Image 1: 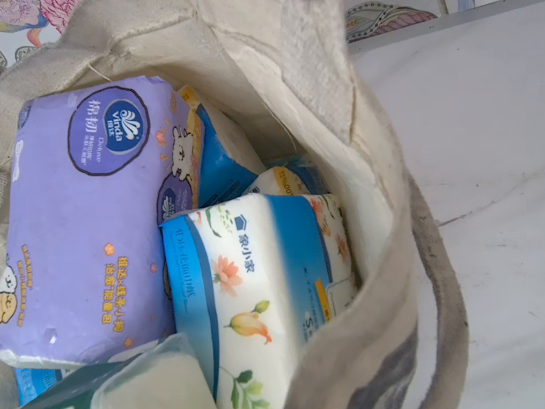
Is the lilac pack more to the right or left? left
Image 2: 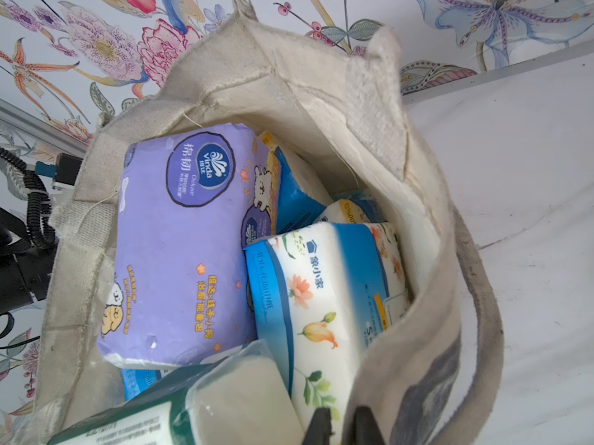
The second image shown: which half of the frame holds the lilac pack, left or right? left
